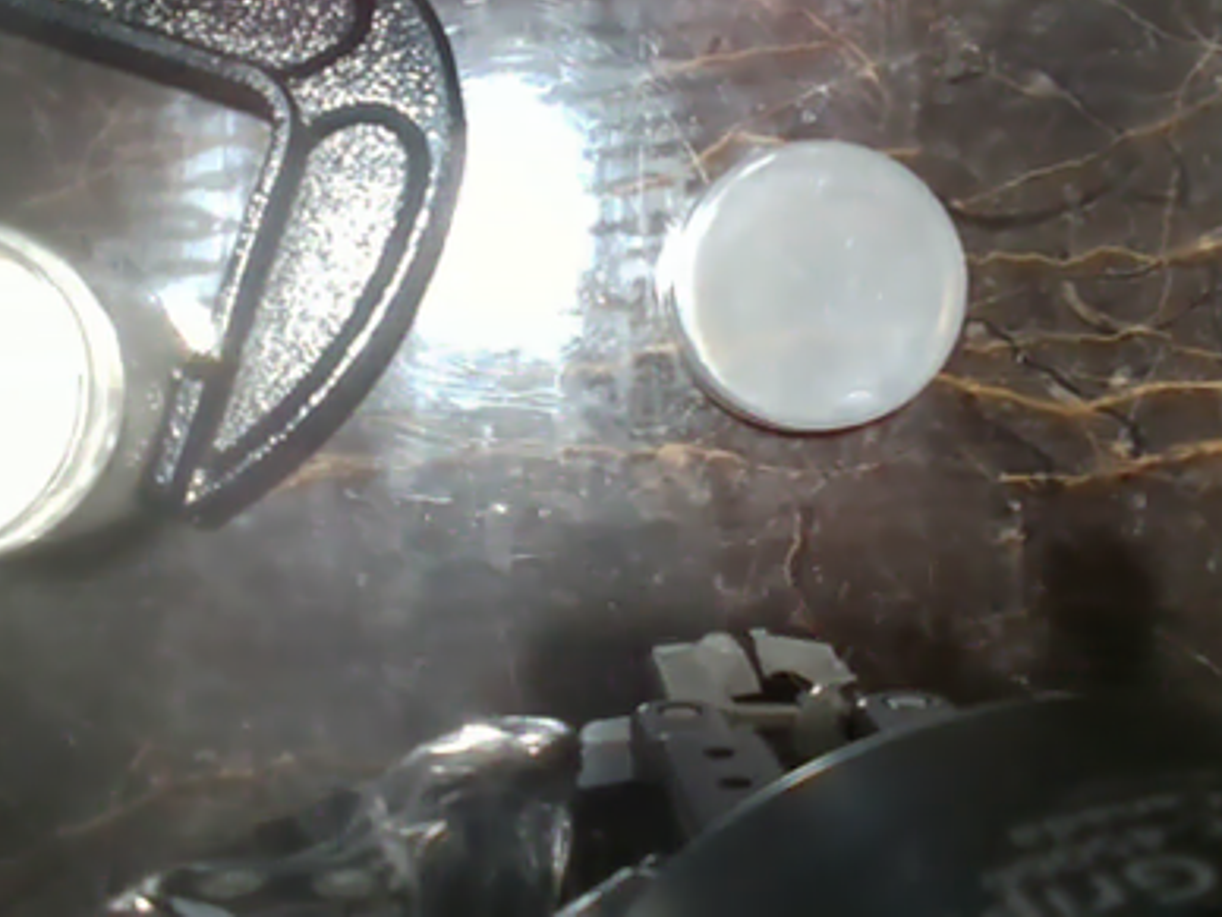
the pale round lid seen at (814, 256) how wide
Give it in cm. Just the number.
6.3

